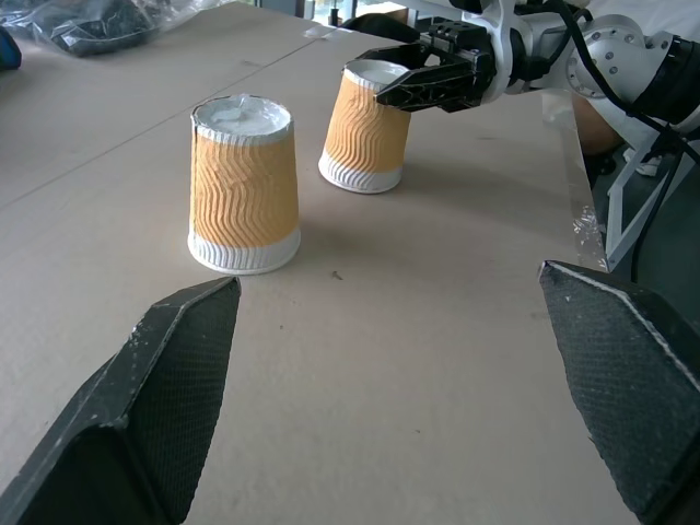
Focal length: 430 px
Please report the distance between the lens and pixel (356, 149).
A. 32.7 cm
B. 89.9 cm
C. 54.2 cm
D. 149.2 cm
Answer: A
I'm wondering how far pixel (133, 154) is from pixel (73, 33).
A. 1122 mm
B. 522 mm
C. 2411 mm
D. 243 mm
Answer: D
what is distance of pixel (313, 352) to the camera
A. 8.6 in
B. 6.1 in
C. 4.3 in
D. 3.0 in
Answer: A
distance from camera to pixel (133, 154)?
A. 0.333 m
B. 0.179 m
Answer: A
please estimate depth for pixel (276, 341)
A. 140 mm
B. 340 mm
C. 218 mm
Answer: C
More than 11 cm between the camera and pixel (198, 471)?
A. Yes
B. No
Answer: B
